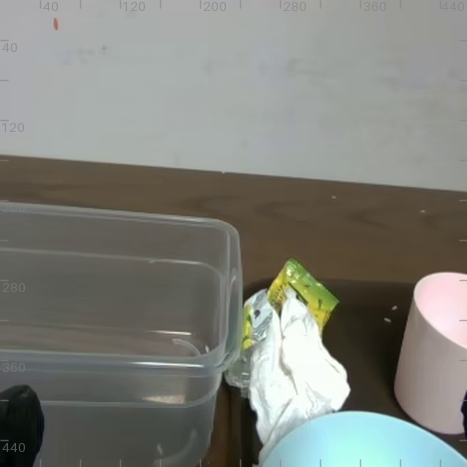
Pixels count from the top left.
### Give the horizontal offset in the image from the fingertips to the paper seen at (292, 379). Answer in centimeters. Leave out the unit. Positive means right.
2.3

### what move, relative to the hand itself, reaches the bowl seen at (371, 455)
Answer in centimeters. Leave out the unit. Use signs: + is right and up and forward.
(6.2, -13.1, 9.4)

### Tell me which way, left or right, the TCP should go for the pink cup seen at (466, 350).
right

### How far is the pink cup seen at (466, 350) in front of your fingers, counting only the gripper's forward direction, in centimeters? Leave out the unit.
11.9

